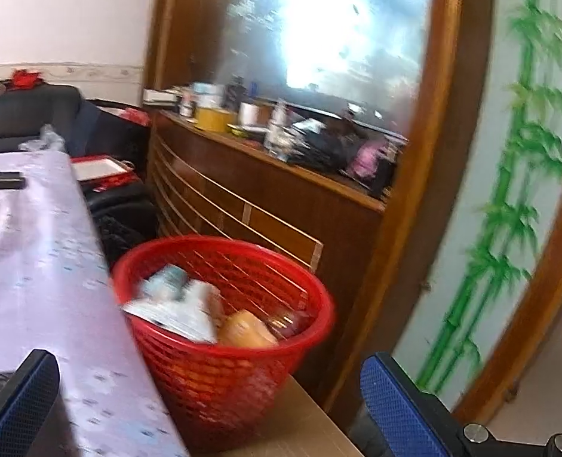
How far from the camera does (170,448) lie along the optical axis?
0.669 ft

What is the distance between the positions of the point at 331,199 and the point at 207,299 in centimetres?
37.9

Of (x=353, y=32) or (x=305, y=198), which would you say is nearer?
(x=305, y=198)

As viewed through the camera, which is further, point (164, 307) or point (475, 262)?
point (475, 262)

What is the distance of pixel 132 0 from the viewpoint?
1567 mm

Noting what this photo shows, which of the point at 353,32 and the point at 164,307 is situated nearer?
the point at 164,307

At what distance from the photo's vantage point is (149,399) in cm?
23.6

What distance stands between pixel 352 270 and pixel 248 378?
0.37 m

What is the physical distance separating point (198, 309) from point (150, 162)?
1306 millimetres

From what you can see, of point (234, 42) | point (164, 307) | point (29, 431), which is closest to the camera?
point (29, 431)

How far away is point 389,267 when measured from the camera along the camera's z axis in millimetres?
556

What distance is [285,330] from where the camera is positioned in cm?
35.1

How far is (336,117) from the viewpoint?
0.74m

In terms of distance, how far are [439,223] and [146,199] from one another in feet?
3.37

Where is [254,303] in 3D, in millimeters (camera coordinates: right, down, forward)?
(-32, 91, 439)

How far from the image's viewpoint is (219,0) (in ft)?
3.92

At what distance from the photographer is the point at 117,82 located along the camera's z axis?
170.5 centimetres

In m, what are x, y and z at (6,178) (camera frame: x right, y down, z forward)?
(-0.478, -0.096, 0.511)

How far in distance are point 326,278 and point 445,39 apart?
0.45 metres

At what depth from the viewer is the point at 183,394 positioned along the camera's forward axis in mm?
289

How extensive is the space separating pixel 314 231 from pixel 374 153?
0.18 meters

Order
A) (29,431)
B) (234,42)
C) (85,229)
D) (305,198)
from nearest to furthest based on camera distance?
(29,431) < (85,229) < (305,198) < (234,42)

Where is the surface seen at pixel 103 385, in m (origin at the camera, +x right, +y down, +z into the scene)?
(-0.126, 0.115, 0.227)
